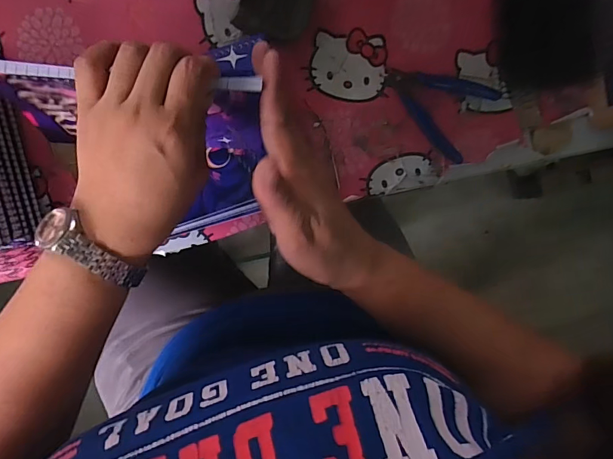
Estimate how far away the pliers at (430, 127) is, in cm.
42.5
